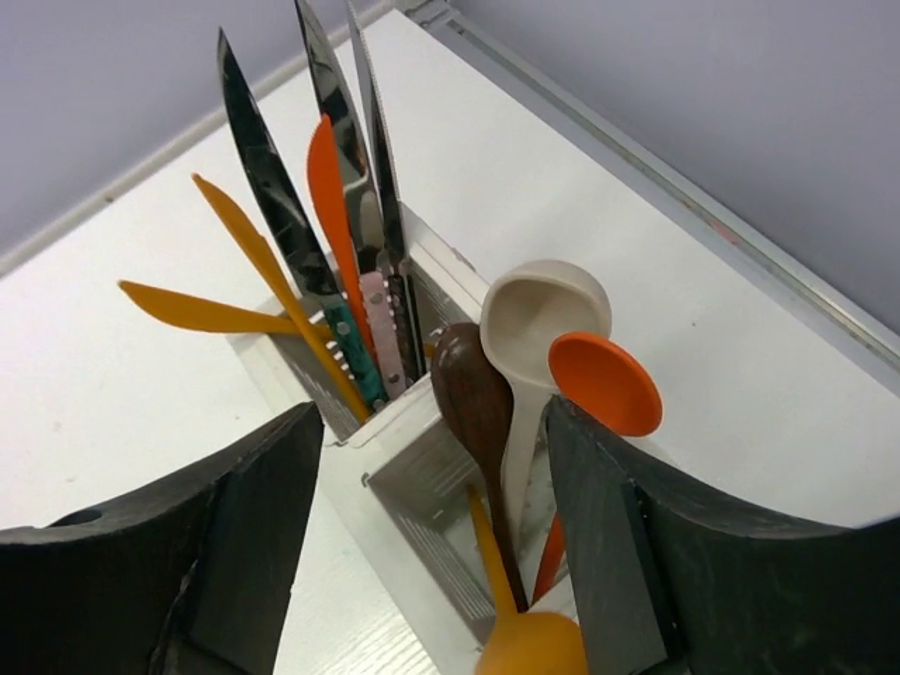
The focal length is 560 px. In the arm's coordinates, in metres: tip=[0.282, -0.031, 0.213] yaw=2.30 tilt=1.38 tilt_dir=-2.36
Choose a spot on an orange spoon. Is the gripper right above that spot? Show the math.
Orange spoon: at (598, 376)
Going straight down, the gripper lands at: (505, 500)
Error right in the picture ~ 0.045 m
Error up in the picture ~ 0.020 m
Picture right, in the arm's axes = (cos(yaw), sin(yaw)) = (cos(2.30), sin(2.30)) = (-0.666, 0.746)
Picture up, in the arm's axes = (-sin(yaw), cos(yaw)) = (-0.746, -0.666)
Move = error right * picture right + error up * picture up = 0.045 * (-0.666, 0.746) + 0.020 * (-0.746, -0.666) = (-0.045, 0.020) m
New position = tip + move = (0.282, -0.031) + (-0.045, 0.020) = (0.237, -0.011) m
Length of the move = sqrt((-0.045)**2 + 0.020**2) = 0.049 m
Lined up (within 0.02 m)? 0.049 >= 0.02, so no
